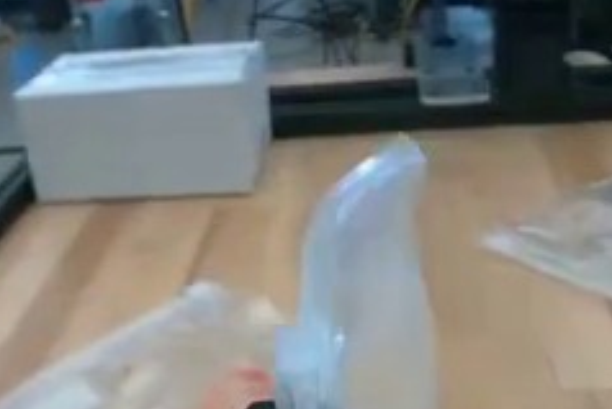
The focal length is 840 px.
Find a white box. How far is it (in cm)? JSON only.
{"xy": [147, 117], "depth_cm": 54.8}
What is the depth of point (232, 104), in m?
0.536
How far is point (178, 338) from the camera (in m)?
0.424
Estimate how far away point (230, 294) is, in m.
0.457
